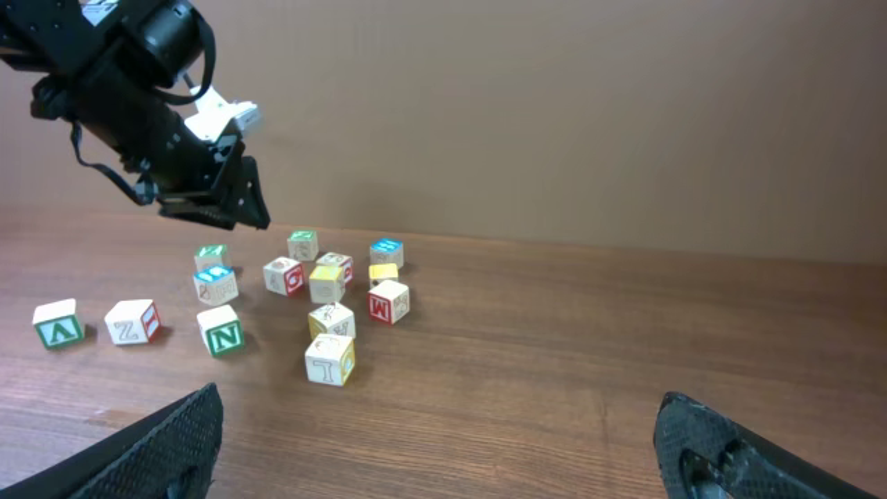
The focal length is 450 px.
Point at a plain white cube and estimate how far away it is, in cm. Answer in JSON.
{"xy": [330, 361], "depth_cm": 35.7}
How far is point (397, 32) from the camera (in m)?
0.552
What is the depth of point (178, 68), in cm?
34.4
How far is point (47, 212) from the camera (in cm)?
73.0
